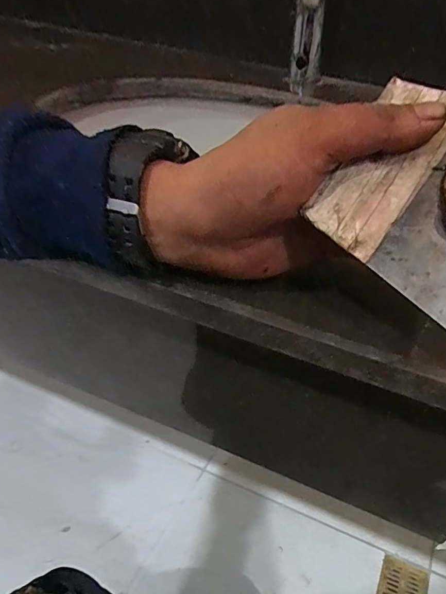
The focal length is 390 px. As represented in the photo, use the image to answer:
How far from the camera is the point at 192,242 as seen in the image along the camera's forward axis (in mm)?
219

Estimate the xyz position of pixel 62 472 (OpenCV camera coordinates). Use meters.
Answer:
(-0.400, 0.451, 0.980)

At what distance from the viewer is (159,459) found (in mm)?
1010

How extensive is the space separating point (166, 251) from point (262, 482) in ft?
2.82

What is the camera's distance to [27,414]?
113.3 centimetres

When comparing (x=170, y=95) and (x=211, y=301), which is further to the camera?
(x=170, y=95)

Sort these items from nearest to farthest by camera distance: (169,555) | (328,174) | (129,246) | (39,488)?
(328,174) < (129,246) < (169,555) < (39,488)

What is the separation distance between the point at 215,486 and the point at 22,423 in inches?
22.04

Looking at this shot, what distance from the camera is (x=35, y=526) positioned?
0.88m

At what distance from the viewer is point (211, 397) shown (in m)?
0.33

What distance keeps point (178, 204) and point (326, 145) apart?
74mm

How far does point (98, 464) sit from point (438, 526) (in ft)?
3.01

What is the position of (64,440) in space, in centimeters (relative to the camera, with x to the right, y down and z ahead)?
(-41.6, 39.6, 105.8)

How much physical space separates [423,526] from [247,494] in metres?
0.71

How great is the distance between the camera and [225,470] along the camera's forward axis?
0.97 m

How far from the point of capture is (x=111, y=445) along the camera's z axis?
1039 mm

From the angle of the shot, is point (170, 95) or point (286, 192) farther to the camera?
point (170, 95)

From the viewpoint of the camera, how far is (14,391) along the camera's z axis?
1227 millimetres

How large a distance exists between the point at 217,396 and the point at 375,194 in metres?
0.20

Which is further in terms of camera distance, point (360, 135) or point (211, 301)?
point (211, 301)

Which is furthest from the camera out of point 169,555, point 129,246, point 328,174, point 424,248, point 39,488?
point 39,488

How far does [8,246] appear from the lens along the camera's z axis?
25.4cm

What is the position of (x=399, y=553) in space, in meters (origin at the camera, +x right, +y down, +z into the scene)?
(0.419, 0.613, 0.776)
